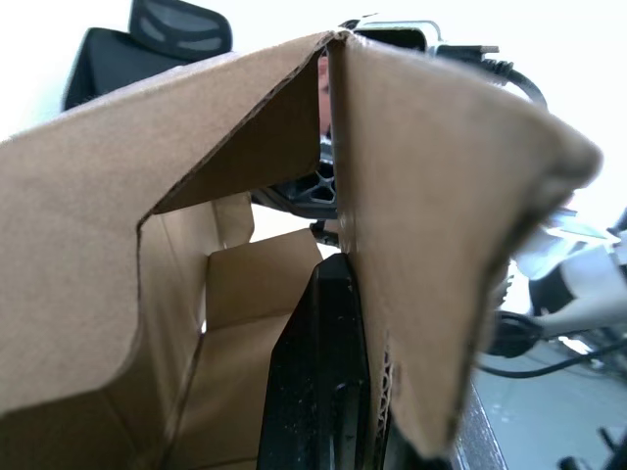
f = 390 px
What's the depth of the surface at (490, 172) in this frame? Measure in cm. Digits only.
4.3
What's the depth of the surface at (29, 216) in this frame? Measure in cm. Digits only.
6.4
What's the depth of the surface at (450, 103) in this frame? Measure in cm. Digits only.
4.7
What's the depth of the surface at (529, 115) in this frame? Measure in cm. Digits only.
4.3
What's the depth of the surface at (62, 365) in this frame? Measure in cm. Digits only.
6.6
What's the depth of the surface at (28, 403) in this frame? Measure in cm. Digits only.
6.7
